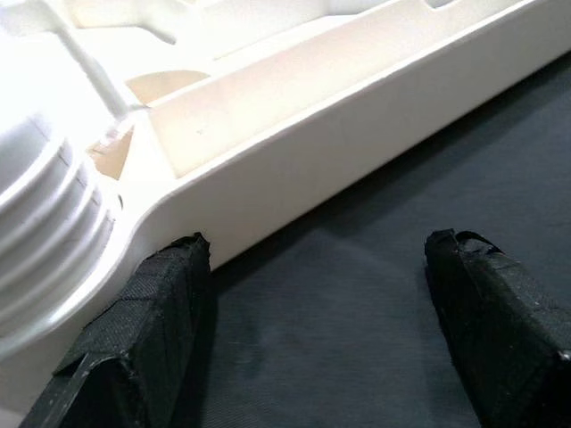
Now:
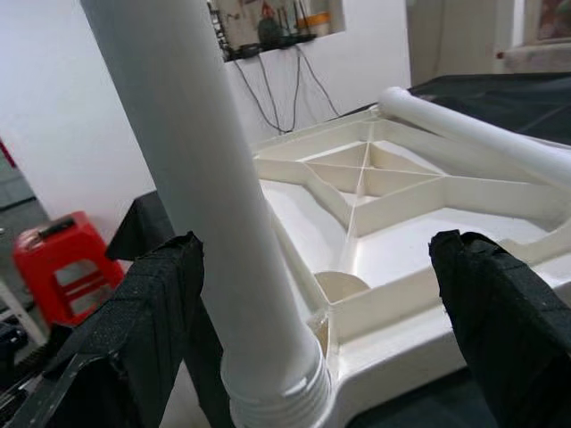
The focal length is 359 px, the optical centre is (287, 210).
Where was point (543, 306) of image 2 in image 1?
on the gripper
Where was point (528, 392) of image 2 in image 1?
on the gripper
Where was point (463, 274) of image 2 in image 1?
on the gripper
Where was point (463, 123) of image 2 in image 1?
out of view
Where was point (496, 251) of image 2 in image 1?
on the gripper
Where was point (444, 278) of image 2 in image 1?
on the gripper
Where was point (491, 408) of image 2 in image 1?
on the gripper
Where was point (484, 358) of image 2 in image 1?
on the gripper
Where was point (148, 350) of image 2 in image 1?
on the gripper
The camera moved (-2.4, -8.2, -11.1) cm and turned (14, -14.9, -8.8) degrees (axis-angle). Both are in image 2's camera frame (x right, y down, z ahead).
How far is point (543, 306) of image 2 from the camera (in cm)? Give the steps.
Match in image 1: it moves with the camera, so can't triangulate
Depth: about 6.5 cm
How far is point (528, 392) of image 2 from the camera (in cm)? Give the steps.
Match in image 1: it moves with the camera, so can't triangulate
Depth: about 6.4 cm
